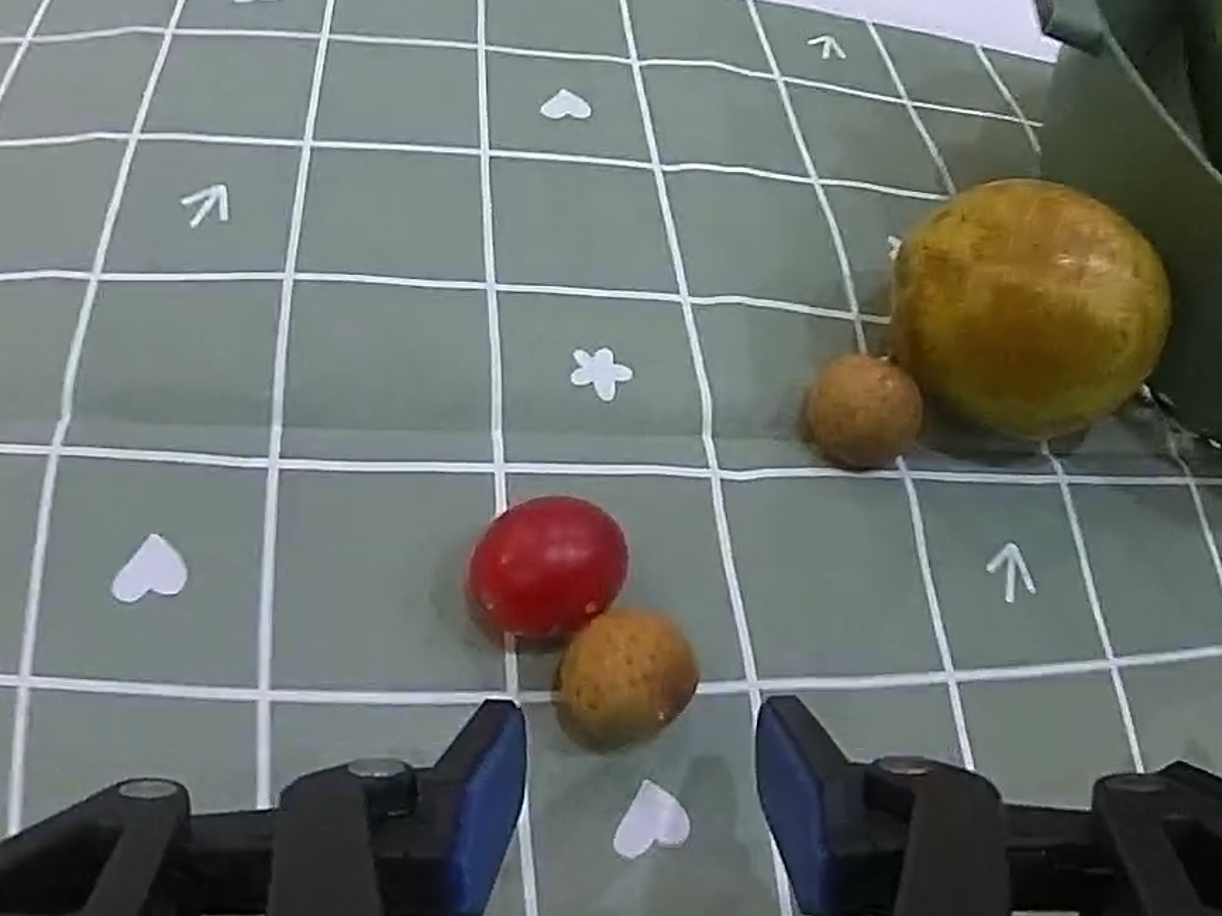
Suppose I rotate this shot 90° clockwise to make it portrait. Will the brown longan sit lower or higher in the frame than the red tomato at [548, 568]?
A. lower B. higher
A

If the brown longan is struck on the side facing toward the red tomato at [548, 568], which way does it get knocked from the camera's view, left or right?
A. right B. left
A

